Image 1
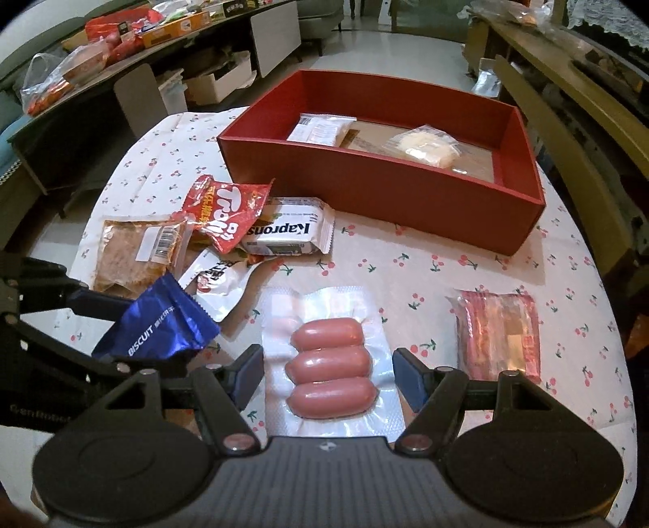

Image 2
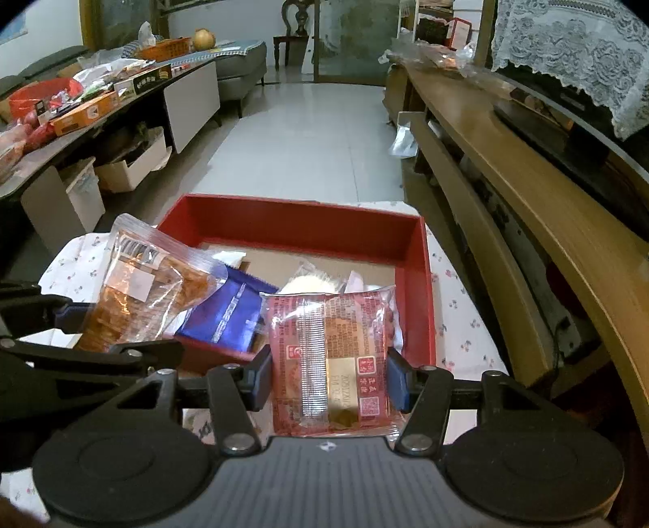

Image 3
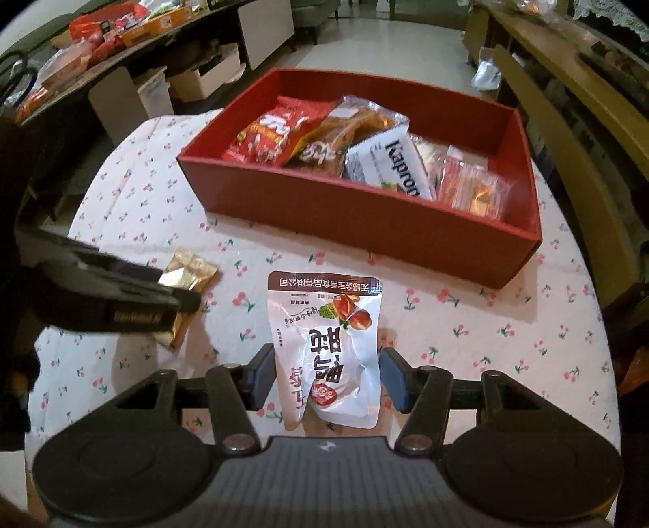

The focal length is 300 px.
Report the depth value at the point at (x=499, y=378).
roughly 3.1 inches

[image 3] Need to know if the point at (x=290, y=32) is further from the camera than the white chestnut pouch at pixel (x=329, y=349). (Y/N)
Y

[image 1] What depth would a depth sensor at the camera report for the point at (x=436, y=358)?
roughly 7.8 inches

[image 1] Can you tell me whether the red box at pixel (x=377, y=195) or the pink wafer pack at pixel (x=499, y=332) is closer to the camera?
the pink wafer pack

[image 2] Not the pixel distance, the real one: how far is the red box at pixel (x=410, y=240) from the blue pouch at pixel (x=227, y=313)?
roughly 8.3 inches

